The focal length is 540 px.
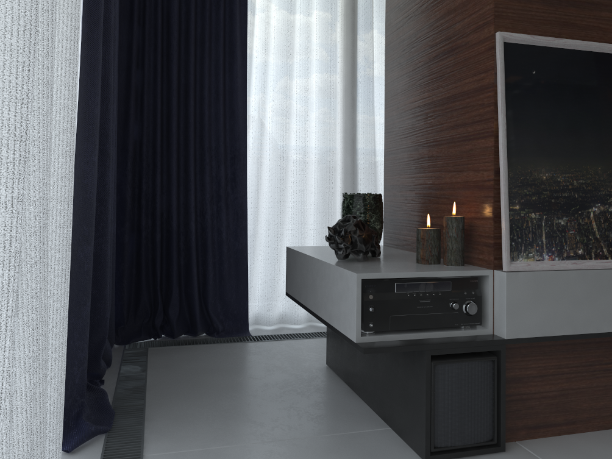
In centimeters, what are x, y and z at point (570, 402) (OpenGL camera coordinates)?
(81, -52, -169)

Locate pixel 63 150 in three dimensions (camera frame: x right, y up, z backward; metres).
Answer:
(-0.57, 0.18, -1.25)

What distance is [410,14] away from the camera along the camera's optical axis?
2.06m

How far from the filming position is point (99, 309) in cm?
202

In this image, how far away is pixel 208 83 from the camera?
8.88ft

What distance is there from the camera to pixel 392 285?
5.00 ft

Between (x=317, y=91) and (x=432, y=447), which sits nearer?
(x=432, y=447)

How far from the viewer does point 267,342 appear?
2.69 m

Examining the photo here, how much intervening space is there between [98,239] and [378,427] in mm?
1163

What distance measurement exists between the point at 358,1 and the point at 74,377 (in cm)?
245

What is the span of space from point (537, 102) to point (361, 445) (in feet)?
3.71

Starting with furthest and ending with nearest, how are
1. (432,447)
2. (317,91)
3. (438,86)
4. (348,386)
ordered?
(317,91)
(348,386)
(438,86)
(432,447)

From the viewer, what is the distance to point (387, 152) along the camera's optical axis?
2.30m

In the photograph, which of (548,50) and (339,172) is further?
(339,172)

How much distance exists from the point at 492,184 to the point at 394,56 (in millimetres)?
888

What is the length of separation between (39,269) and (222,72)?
1921 millimetres

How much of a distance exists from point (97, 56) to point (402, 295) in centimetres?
118

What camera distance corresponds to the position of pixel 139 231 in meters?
2.70

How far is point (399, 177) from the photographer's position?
86.1 inches

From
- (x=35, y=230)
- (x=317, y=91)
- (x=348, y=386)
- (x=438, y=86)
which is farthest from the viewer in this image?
(x=317, y=91)

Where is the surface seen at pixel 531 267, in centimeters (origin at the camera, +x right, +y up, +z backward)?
(65, -11, -157)

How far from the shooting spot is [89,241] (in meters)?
1.66

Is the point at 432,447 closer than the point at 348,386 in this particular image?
Yes
